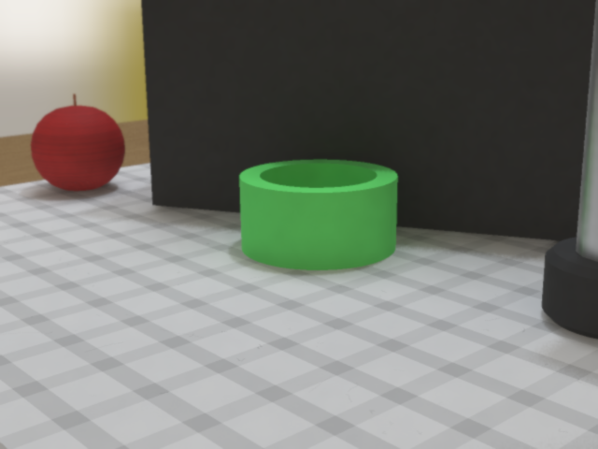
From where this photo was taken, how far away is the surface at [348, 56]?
Looks like 0.578 metres.

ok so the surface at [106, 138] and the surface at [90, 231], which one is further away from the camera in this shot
The surface at [106, 138], by depth.

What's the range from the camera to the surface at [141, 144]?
Its depth is about 4.788 metres.

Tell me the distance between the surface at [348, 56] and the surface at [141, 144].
roughly 4.323 metres

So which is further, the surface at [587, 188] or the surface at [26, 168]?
the surface at [26, 168]

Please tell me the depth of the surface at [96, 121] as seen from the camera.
0.696 metres or so.

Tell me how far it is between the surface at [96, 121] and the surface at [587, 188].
Approximately 0.422 metres.

